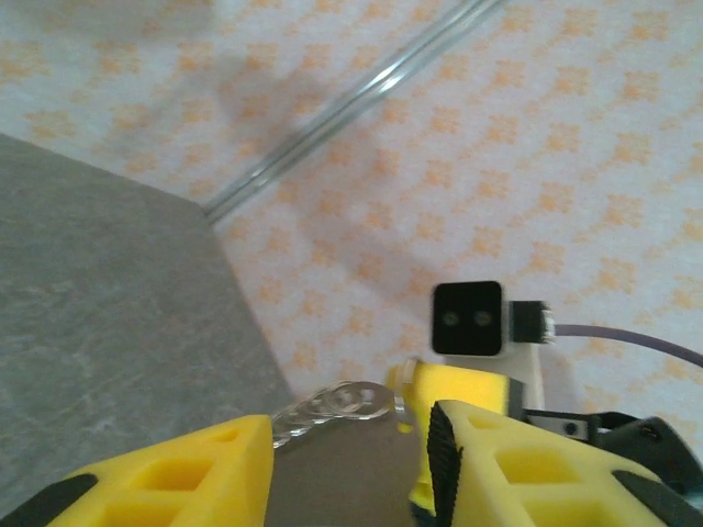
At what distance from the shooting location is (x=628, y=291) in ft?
2.016

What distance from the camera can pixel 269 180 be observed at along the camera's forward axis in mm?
832

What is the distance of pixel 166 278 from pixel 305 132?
36.8 cm

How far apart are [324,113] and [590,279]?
520 mm

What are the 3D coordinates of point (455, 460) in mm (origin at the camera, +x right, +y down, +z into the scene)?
(19, 34, 74)

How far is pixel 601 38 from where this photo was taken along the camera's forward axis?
2.173 feet

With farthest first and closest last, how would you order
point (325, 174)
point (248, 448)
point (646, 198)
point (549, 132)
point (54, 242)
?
point (325, 174), point (549, 132), point (646, 198), point (54, 242), point (248, 448)

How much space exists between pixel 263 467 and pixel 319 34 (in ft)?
2.165

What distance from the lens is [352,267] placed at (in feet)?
2.514

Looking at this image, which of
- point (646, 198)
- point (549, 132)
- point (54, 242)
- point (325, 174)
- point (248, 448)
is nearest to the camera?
point (248, 448)

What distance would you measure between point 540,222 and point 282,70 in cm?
46.0

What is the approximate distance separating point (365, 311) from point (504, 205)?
0.287 meters

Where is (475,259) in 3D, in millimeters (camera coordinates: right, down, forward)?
(207, -8, 695)

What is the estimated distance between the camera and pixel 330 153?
2.640 feet

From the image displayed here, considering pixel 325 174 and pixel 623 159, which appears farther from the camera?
pixel 325 174

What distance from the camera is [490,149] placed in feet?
2.313

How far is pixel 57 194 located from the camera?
1.731 feet

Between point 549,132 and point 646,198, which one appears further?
point 549,132

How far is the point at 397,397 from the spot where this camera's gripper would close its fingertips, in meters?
0.058

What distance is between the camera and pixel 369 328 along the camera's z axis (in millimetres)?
742

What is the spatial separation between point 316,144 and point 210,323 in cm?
38.3

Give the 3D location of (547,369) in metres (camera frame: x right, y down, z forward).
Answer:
(0.300, 0.156, 0.640)

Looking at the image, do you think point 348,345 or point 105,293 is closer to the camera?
point 105,293

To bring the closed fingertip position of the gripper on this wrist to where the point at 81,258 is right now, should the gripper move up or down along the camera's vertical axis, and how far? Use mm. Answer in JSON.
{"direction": "up", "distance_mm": 42}

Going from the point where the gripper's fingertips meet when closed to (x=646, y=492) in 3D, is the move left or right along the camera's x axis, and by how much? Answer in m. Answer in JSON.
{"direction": "right", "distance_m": 0.039}

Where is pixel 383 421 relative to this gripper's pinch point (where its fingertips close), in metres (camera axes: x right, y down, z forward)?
(0.012, 0.021, 0.059)

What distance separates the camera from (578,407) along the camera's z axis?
620 millimetres
